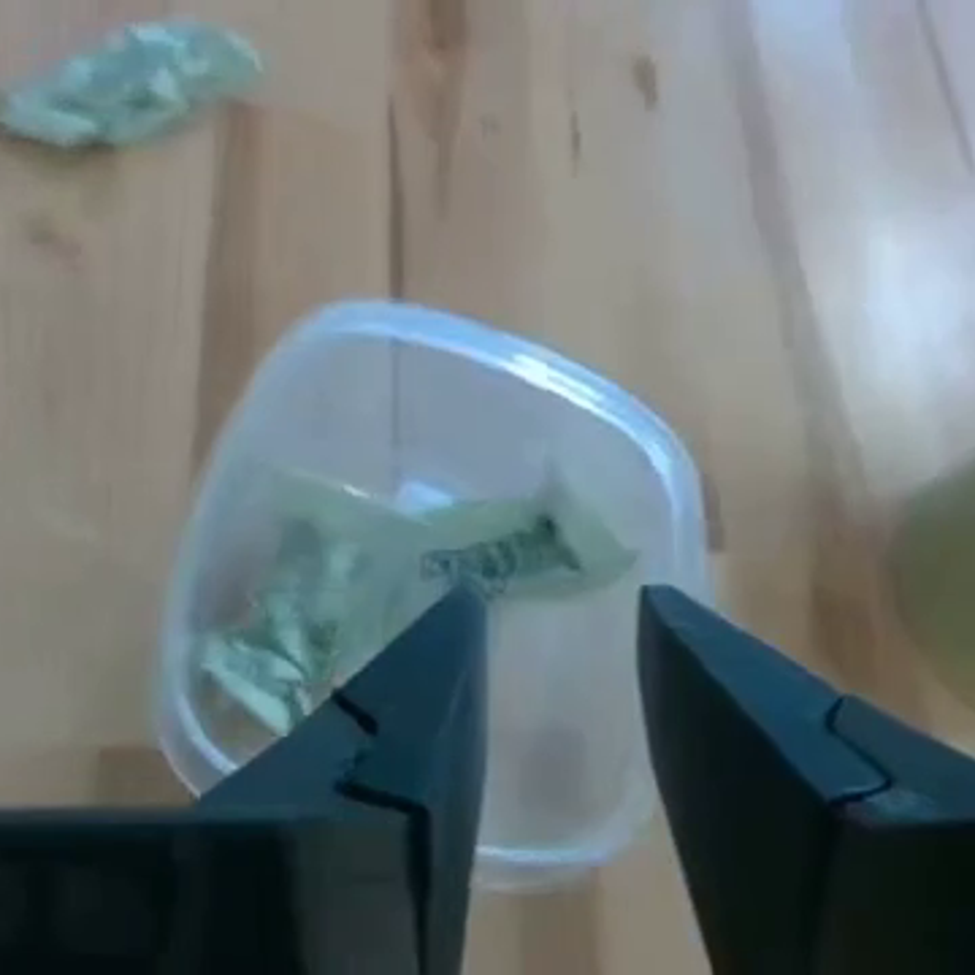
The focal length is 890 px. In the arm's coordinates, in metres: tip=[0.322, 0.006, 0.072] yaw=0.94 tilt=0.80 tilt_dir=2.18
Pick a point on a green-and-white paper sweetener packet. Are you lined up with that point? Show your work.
Green-and-white paper sweetener packet: pixel (134, 85)
Spot straight below the gripper: (417, 719)
Offset right in the image: about -0.077 m
Offset up in the image: about 0.139 m
Image right, in the arm's axes = (cos(yaw), sin(yaw)) = (cos(0.94), sin(0.94)) = (0.590, 0.808)
Image up, in the arm's axes = (-sin(yaw), cos(yaw)) = (-0.808, 0.590)
Move = offset right * image right + offset up * image up = -0.077 * (0.590, 0.808) + 0.139 * (-0.808, 0.590) = (-0.158, 0.020) m
Goal = tip + move = (0.322, 0.006) + (-0.158, 0.020) = (0.164, 0.026) m
Length of the move = sqrt((-0.158)^2 + 0.020^2) = 0.159 m
Lined up (within 0.02 m)? 0.159 >= 0.02, so no
